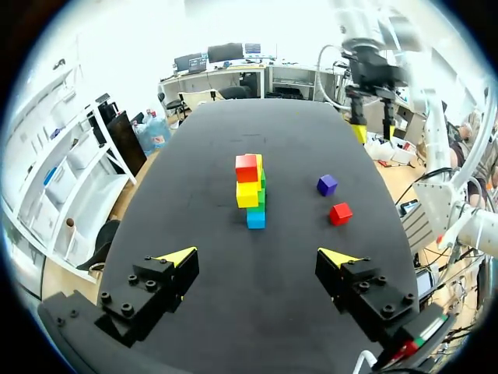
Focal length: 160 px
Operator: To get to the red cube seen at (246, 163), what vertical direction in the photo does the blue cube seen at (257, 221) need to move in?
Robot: Up
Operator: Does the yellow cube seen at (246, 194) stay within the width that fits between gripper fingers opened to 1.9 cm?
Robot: No
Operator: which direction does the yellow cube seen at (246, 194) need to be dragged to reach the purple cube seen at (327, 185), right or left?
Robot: Right
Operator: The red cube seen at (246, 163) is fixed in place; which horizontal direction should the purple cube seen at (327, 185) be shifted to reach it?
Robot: Left
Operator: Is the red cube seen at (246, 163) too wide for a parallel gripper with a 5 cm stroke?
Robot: No
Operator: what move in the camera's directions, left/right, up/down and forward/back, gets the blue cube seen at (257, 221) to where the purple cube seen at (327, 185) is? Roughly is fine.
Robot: Right: 15 cm, then up: 6 cm, then forward: 4 cm
